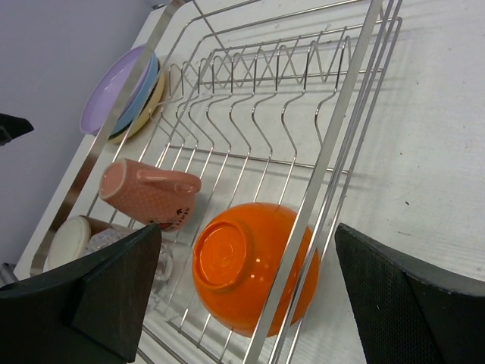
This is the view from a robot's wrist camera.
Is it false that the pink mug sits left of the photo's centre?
No.
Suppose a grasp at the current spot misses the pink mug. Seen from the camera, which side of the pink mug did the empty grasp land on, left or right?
Right.
